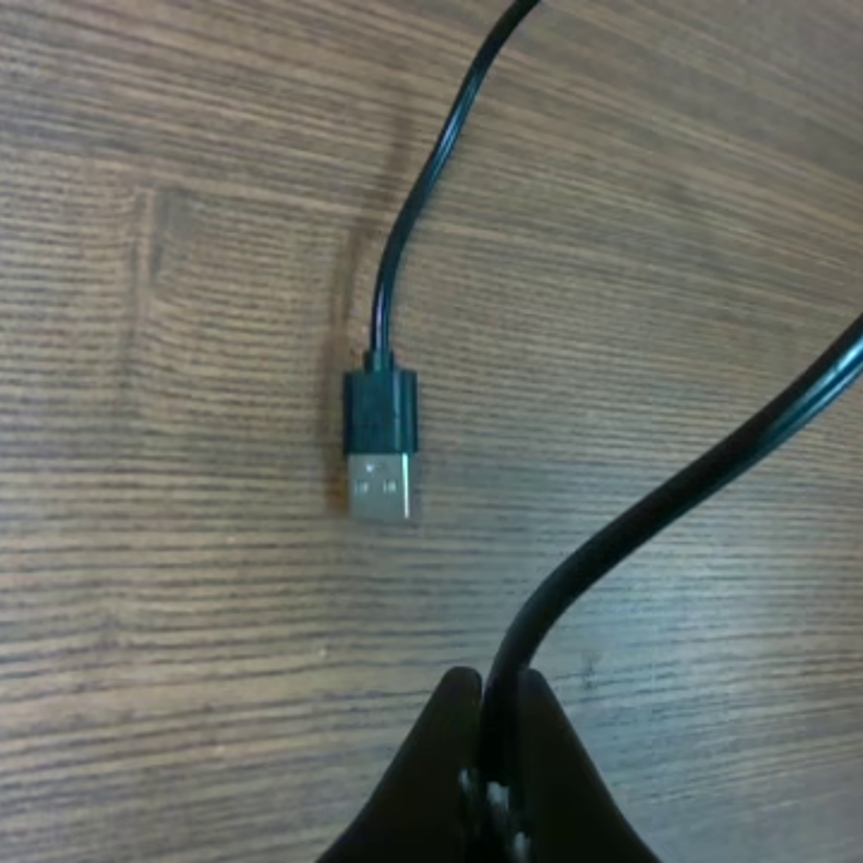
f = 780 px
I'd like to know the width of the plug at (384, 384).
0.013m
What length does the plug at (384, 384) have?
[A] 0.066m
[B] 0.032m
[C] 0.022m
[D] 0.046m
B
